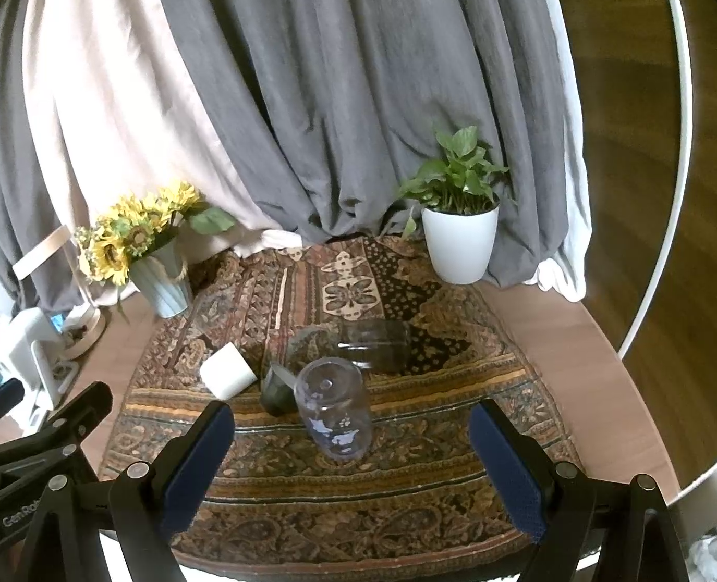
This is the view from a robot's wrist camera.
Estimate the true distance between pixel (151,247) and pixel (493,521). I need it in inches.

26.8 in

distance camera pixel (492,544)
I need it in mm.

222 mm

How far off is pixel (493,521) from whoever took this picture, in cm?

24.2 cm

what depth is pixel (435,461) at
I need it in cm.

31.5 cm

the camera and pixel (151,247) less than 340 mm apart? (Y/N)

N

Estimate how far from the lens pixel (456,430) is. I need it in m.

0.344 m

